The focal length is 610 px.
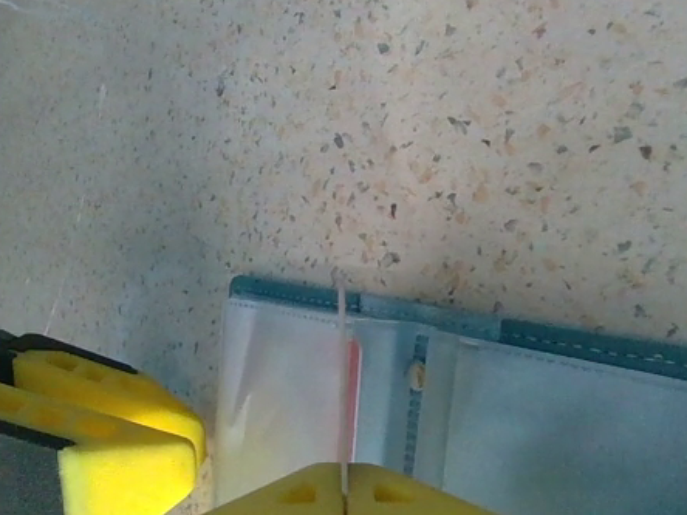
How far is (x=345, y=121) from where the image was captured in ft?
0.538

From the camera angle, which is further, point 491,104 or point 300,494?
point 491,104

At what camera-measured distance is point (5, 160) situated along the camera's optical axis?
45.7 centimetres

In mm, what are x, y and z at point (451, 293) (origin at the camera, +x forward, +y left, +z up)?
(134, -24, -8)

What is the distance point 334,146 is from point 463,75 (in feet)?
0.144

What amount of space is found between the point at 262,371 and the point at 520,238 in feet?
0.227

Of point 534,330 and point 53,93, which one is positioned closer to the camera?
point 534,330

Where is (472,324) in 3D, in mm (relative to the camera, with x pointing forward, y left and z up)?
(128, -27, -14)

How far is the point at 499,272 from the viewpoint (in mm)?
125

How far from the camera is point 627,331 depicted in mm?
104

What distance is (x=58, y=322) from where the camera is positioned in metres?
0.337

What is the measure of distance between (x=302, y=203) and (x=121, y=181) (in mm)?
139

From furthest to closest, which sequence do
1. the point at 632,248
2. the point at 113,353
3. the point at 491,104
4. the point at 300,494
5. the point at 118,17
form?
1. the point at 118,17
2. the point at 113,353
3. the point at 491,104
4. the point at 632,248
5. the point at 300,494

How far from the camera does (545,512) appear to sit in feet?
0.348

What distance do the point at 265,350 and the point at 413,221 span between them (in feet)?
0.157

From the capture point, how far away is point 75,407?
0.162 metres

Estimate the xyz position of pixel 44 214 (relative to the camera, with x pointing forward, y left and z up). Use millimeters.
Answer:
(371, 185, 27)

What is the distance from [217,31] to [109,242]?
0.390 feet

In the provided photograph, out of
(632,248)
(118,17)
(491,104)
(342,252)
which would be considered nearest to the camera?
(632,248)

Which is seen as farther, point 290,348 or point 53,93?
point 53,93

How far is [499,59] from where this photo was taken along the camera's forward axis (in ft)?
0.421

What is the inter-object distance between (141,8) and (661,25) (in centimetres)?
23.8

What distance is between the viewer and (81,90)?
33.1cm
